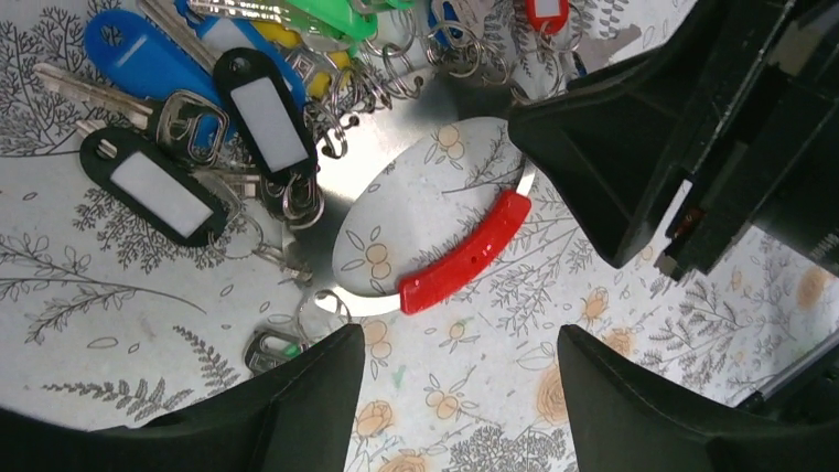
distance left right from fingers to the black-framed tag at [128, 173]?
11 cm left.
Is the key at [157, 116] sitting left or right of the fingertips?
Left for the key at [157, 116].
How far does the black-framed tag at [128, 173] lie from the point of view of this shot?
Roughly 16 cm.
would 9 cm of forward travel leave the gripper short of the key at [157, 116]
no
